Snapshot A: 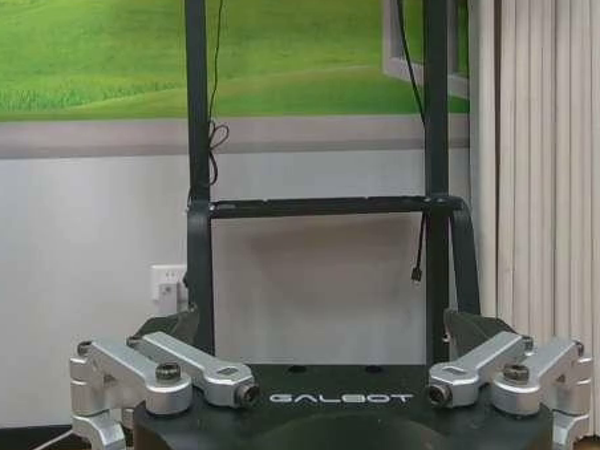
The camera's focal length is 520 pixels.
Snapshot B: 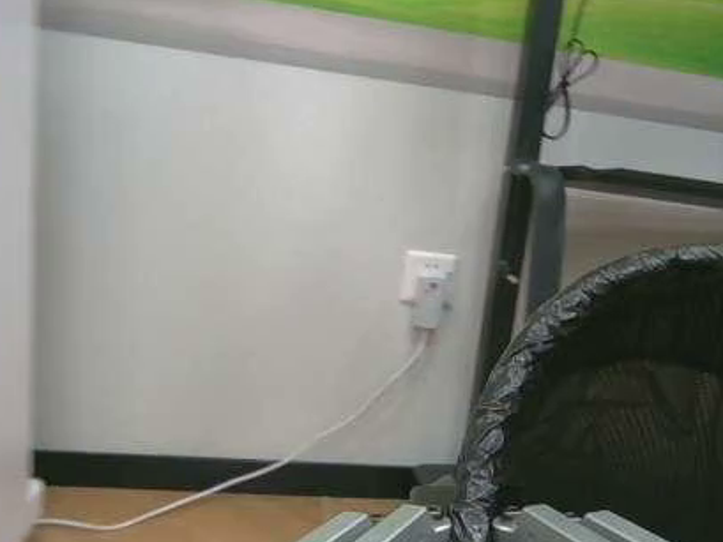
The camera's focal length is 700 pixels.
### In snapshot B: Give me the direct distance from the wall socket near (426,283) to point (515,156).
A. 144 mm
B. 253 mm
B.

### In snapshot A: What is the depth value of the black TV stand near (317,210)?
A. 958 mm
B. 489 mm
A.

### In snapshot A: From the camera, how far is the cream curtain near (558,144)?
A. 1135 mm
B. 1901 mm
A.

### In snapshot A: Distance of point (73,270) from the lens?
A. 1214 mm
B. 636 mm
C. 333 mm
A.

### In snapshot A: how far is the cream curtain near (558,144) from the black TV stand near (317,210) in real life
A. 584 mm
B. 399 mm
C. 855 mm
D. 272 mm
A.

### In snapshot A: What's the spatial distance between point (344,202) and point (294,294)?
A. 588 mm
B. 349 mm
B.

